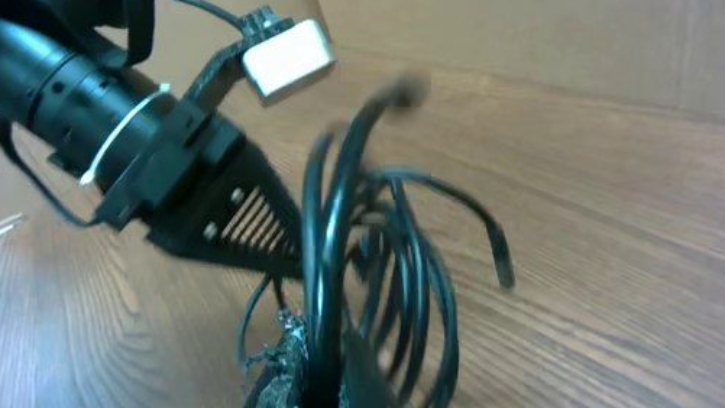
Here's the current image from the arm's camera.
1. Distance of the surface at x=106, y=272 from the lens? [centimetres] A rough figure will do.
Looks like 59 cm.
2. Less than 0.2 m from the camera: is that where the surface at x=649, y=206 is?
no
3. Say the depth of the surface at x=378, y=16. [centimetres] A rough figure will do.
Close to 80 cm.
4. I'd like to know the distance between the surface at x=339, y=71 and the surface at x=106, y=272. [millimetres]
Somewhere around 512 mm.
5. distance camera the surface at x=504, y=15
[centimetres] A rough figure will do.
About 58 cm from the camera.
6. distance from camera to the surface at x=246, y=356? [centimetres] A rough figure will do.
It's roughly 42 cm from the lens.
